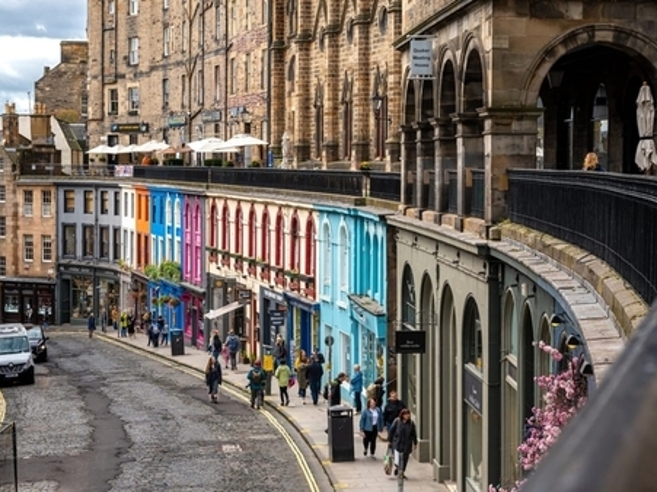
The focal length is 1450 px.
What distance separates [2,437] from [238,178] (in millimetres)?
32576

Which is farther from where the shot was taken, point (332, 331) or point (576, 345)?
point (332, 331)

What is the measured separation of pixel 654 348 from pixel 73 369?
52779 mm

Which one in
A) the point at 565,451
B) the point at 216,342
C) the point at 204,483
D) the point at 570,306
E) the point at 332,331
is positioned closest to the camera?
the point at 565,451

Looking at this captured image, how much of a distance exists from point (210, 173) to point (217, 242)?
9.66 feet

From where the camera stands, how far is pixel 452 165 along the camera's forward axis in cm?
2604

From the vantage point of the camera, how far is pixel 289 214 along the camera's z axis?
47426 mm

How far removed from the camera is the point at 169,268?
214 ft

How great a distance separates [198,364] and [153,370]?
1.82m

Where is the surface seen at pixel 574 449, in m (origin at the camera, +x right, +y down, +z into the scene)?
(0.23, 0.19, 1.34)

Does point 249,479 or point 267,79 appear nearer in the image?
point 249,479

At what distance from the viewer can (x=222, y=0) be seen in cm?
7164

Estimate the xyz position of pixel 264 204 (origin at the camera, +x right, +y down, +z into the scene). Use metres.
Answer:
(-2.27, -1.47, 51.07)

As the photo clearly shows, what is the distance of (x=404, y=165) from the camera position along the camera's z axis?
31.3m

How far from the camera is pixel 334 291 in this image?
4150cm

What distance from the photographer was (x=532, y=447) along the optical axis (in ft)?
45.7

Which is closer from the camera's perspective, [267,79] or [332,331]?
[332,331]

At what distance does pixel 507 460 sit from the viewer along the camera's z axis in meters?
21.1

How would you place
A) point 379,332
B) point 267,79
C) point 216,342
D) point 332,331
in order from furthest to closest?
point 267,79
point 216,342
point 332,331
point 379,332

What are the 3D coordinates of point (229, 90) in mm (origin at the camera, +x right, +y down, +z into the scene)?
(-4862, -7614, 70890)

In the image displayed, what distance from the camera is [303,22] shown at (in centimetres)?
5662

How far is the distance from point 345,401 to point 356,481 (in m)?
11.4

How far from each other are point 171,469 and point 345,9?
25.8m
